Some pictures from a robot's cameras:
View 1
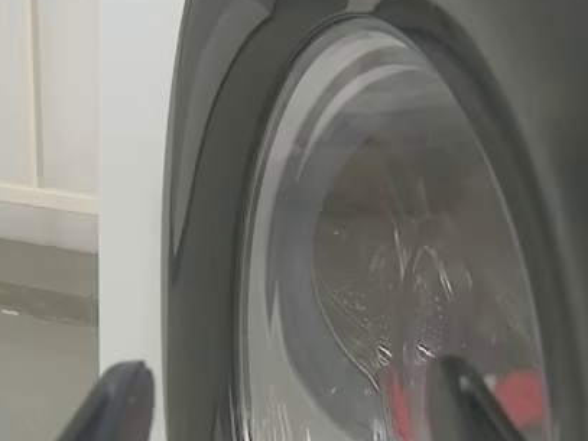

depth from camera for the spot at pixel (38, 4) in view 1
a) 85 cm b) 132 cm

b) 132 cm

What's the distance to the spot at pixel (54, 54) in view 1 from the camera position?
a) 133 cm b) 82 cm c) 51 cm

a) 133 cm

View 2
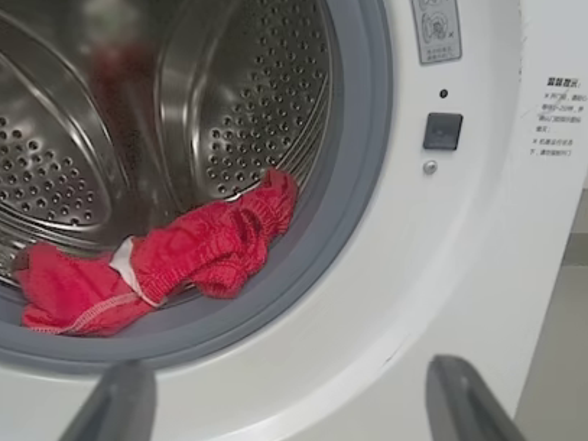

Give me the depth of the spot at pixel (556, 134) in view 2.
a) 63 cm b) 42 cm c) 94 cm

b) 42 cm

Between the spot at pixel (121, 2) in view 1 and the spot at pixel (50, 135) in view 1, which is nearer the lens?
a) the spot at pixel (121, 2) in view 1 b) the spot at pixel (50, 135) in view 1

a) the spot at pixel (121, 2) in view 1

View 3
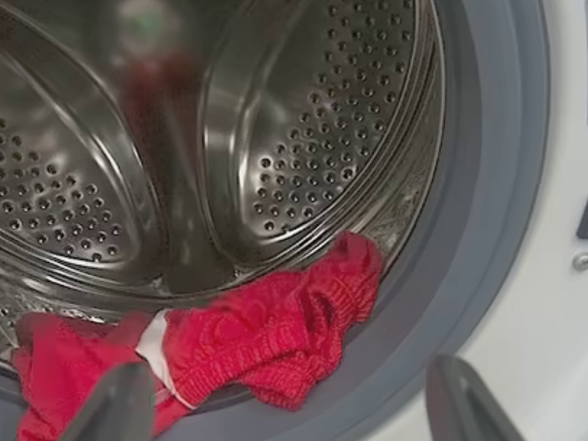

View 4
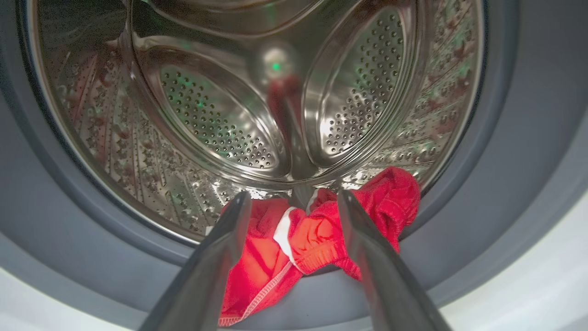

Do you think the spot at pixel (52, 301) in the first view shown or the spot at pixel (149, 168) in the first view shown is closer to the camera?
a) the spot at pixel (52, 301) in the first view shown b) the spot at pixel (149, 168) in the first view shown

b) the spot at pixel (149, 168) in the first view shown

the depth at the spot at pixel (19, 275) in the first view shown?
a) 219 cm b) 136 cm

b) 136 cm

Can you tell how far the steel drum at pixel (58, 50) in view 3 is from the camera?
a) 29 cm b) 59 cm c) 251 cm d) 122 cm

b) 59 cm

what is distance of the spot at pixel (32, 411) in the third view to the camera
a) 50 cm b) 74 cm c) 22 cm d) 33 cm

d) 33 cm

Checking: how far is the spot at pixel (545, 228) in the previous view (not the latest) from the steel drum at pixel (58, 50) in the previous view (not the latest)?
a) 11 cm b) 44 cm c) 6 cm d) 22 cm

b) 44 cm

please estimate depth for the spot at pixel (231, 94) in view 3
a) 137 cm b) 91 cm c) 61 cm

c) 61 cm

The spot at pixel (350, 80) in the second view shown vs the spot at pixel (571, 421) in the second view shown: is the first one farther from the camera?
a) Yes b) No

b) No

